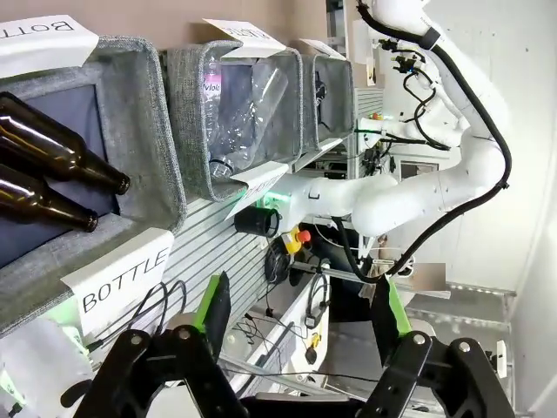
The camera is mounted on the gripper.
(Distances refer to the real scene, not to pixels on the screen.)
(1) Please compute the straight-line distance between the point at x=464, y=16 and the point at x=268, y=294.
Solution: Straight line: 316cm.
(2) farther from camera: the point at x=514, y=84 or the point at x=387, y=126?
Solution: I'd go with the point at x=514, y=84.
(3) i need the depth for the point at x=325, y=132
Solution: The camera is 90cm from the point at x=325, y=132.
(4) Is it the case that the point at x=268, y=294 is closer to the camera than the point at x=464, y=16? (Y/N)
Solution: Y
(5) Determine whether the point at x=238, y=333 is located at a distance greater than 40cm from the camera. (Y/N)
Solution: Y
